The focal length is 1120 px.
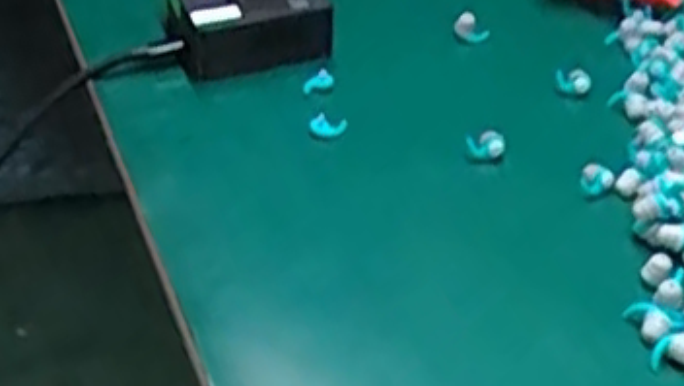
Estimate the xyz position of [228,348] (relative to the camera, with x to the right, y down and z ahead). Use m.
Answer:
(-0.046, 0.062, 0.448)

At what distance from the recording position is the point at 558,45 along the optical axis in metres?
0.63

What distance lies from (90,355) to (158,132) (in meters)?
0.99

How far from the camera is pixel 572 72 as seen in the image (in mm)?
597

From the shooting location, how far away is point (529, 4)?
66.0cm

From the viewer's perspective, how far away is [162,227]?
49.7 cm

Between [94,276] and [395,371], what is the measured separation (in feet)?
3.89

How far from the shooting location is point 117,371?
1465 millimetres

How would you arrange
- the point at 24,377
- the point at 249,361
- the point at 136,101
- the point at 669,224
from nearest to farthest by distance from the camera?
the point at 249,361 < the point at 669,224 < the point at 136,101 < the point at 24,377

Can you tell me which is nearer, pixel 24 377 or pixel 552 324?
pixel 552 324

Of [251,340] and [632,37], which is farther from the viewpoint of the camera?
[632,37]

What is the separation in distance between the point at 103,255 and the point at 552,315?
120.7cm

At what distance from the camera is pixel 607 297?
0.48m

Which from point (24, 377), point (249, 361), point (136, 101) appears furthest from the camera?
point (24, 377)

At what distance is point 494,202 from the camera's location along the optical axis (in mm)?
536

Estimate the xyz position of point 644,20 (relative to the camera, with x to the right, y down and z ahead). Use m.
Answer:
(0.168, -0.096, 0.633)

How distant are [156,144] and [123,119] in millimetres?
26

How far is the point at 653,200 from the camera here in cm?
49.9

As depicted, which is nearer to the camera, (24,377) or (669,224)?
(669,224)

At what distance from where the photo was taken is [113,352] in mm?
1485

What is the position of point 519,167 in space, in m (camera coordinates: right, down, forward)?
(0.086, -0.012, 0.551)

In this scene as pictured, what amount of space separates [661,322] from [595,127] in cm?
14.4

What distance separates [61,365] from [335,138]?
1012 millimetres
